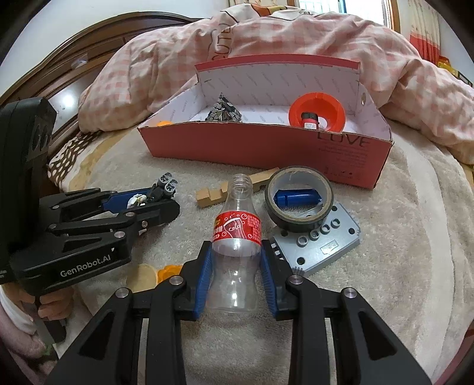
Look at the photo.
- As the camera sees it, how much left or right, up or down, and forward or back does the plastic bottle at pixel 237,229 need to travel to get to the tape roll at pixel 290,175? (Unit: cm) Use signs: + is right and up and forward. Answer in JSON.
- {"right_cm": 3.9, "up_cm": 3.4, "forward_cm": 2.9}
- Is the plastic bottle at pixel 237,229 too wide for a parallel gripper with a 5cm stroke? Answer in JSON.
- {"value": false}
